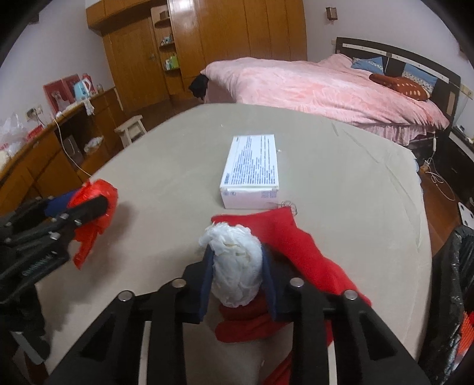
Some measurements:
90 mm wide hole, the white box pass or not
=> Yes
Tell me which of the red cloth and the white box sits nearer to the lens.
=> The red cloth
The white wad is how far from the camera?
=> About 103 mm
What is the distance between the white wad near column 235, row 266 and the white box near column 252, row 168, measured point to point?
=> About 107 mm
